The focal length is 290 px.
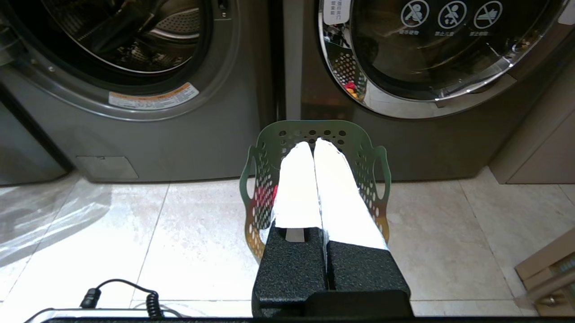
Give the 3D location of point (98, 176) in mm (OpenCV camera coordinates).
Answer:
(-644, 50, 973)

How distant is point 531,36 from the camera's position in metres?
0.619

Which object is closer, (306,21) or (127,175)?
(306,21)

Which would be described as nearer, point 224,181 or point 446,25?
point 446,25

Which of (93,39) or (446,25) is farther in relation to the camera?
(93,39)

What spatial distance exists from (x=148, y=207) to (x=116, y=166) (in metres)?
0.165

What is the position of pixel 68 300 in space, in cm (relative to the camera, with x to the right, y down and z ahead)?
(-57.8, 36.4, 75.3)

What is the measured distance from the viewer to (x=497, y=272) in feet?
2.648

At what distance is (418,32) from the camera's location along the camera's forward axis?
0.614 m

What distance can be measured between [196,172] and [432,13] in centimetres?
79.3

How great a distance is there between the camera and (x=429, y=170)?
3.151 feet

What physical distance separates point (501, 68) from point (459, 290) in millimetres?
578

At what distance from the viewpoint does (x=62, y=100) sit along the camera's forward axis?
2.403ft

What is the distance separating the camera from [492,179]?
102.2cm

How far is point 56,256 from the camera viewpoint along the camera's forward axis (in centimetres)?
83.3

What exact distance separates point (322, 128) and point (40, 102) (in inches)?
28.71

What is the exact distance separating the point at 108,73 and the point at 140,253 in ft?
1.676

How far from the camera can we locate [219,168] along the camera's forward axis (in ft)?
3.173

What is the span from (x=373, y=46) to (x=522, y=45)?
1.084 ft

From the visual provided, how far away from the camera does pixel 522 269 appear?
0.783m

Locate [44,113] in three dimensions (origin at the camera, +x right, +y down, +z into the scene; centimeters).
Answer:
(-65.2, -13.1, 76.7)
